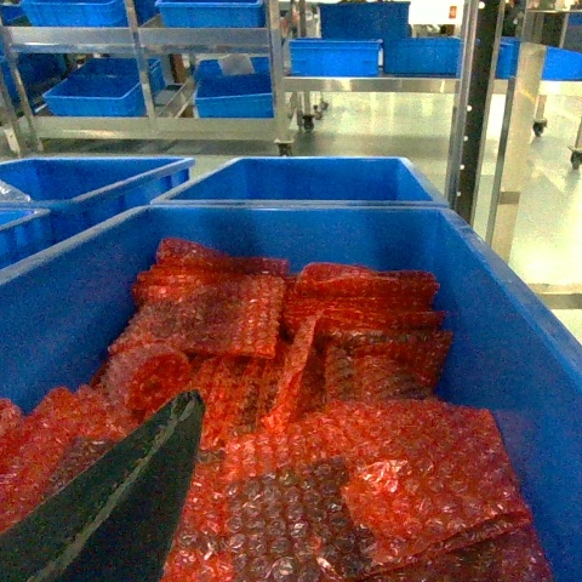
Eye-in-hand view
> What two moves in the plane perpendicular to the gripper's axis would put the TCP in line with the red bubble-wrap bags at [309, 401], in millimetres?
Move 41 mm left and 161 mm down.
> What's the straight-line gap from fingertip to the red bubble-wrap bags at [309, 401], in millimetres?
246 mm, roughly.
